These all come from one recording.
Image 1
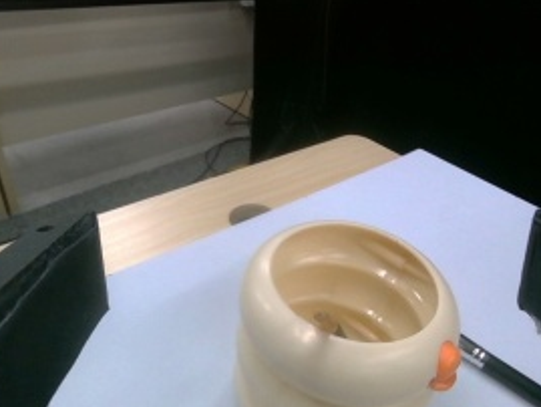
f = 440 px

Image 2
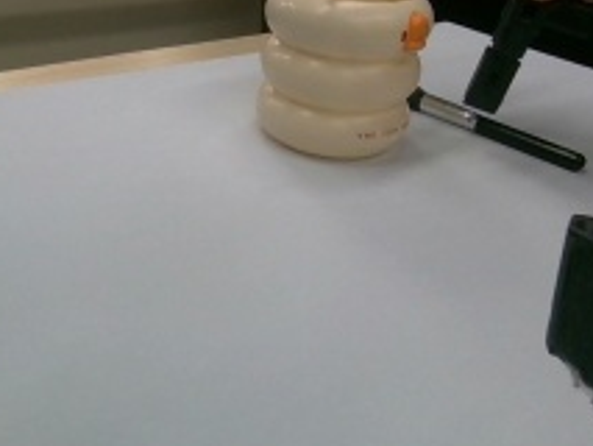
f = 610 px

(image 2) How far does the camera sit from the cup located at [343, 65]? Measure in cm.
35.9 cm
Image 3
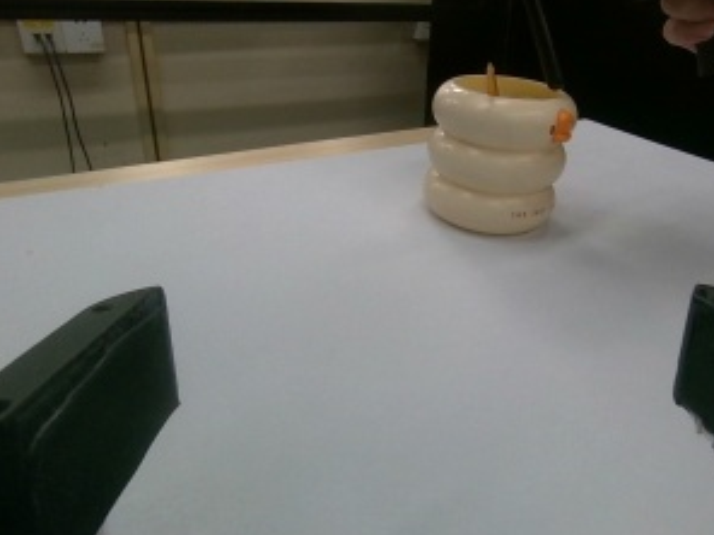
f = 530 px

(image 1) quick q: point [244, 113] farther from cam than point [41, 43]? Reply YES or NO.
YES
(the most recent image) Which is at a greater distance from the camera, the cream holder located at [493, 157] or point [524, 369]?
the cream holder located at [493, 157]
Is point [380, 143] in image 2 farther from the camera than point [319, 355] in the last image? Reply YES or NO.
YES
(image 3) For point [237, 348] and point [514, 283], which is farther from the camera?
point [514, 283]
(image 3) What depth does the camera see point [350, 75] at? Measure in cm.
180.0 cm
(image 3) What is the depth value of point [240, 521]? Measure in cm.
18.6 cm
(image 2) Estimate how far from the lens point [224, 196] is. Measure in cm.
34.1 cm
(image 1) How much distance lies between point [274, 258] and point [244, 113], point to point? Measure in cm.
207.0 cm
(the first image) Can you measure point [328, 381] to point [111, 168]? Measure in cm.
167.3 cm
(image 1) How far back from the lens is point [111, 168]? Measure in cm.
170.3 cm
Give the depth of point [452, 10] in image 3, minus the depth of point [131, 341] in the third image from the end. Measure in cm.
112.3 cm
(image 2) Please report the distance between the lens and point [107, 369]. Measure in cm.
22.3 cm
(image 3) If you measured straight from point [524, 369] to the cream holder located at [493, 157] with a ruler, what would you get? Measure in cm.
15.7 cm
